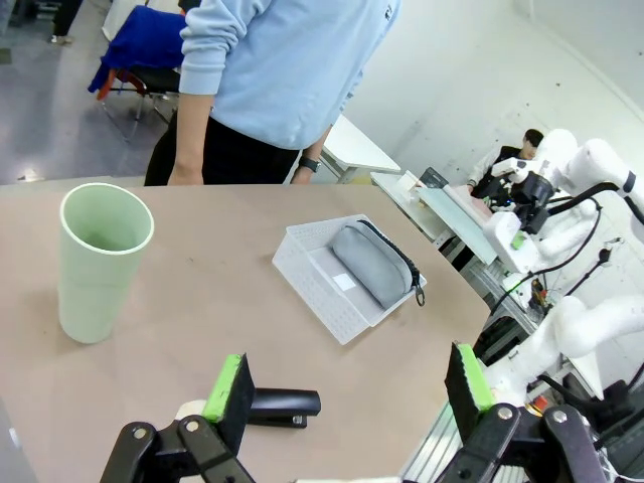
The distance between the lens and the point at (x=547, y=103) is 2.5 meters.
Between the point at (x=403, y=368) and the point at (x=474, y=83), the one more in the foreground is the point at (x=403, y=368).
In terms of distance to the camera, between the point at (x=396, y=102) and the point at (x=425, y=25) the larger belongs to the point at (x=396, y=102).
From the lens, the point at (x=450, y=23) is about 2.3 meters away.
